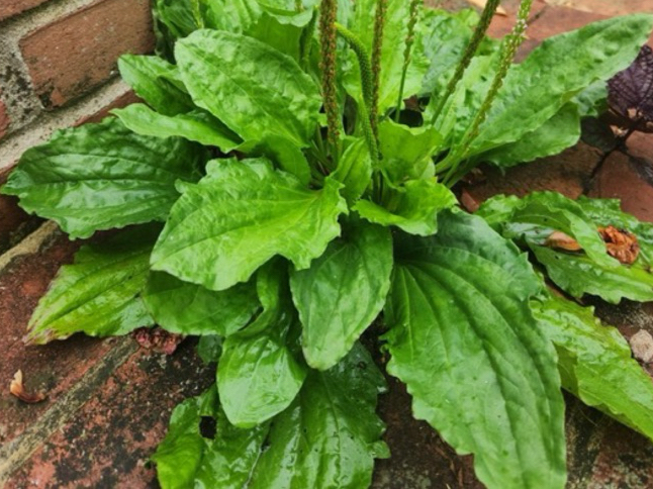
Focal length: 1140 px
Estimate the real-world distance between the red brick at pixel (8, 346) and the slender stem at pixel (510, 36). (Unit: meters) around 0.263m
